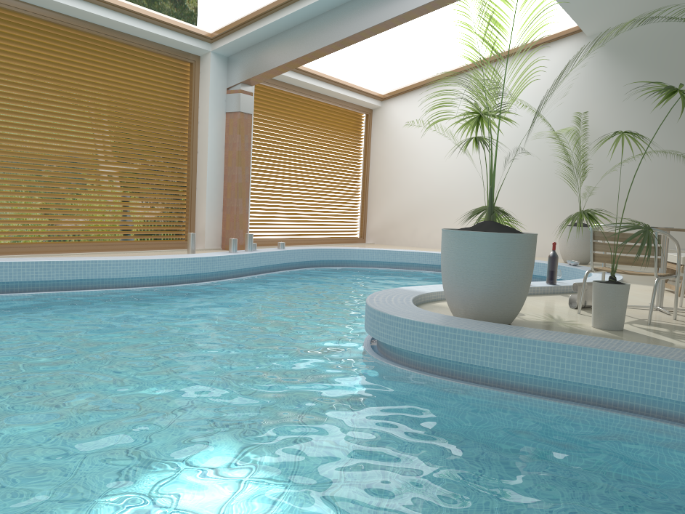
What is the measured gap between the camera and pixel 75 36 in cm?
849

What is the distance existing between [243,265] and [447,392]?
5.56 meters

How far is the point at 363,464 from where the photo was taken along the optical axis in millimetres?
2560

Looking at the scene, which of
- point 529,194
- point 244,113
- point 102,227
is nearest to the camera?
point 102,227

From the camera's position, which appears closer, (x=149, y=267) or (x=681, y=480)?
(x=681, y=480)

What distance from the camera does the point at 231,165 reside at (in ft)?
33.7

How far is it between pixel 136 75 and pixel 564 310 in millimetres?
7023

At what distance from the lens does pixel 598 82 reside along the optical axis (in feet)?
39.2

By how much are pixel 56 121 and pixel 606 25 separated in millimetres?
9311

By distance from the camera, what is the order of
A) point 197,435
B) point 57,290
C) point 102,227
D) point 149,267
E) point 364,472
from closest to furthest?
point 364,472
point 197,435
point 57,290
point 149,267
point 102,227

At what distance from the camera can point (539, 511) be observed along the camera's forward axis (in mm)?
2226

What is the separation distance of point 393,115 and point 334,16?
5280 millimetres

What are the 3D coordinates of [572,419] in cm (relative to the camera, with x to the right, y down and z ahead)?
(117, 83, 327)

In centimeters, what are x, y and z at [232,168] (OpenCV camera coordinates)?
(-175, -141, 1025)

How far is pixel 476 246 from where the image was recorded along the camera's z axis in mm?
4283

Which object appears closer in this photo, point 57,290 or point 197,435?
point 197,435

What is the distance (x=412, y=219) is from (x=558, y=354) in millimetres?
10623

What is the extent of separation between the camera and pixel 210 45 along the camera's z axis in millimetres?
9882

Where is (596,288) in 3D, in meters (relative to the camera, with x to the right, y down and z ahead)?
(1.78, 0.22, 4.55)

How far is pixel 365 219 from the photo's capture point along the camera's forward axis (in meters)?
14.7

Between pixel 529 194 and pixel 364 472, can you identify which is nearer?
pixel 364 472

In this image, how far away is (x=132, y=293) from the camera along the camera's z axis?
271 inches

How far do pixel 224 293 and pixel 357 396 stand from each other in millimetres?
4023
